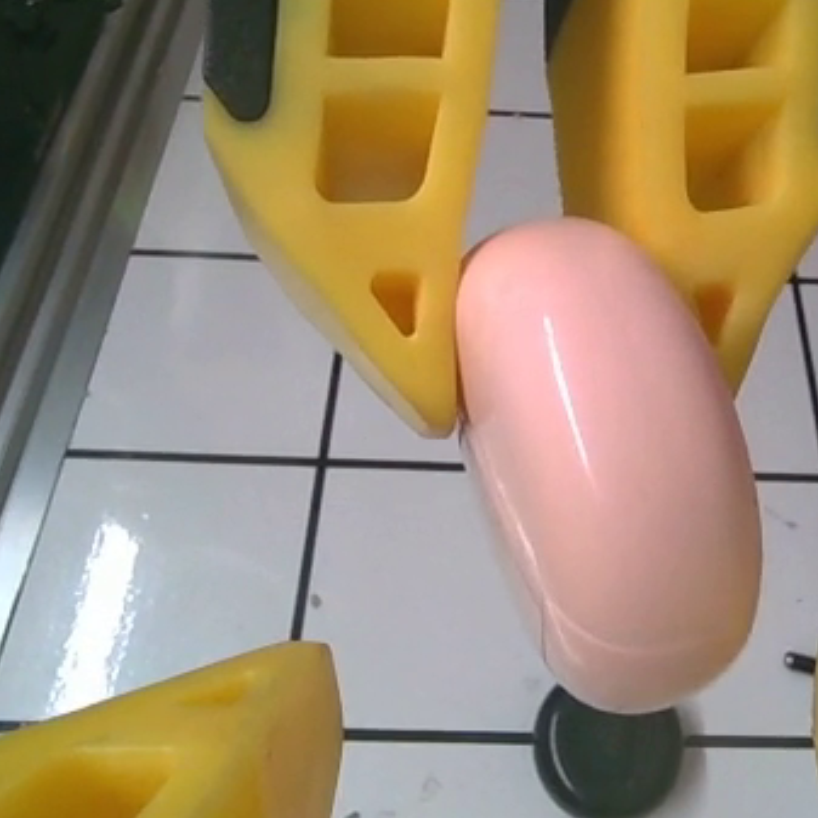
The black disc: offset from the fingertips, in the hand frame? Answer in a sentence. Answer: You'd move 0.6 in right, 7.2 in down and 5.6 in forward.
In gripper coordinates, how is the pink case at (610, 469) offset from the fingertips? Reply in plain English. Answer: 0.1 in right, 1.2 in up and 0.2 in back in the gripper frame.
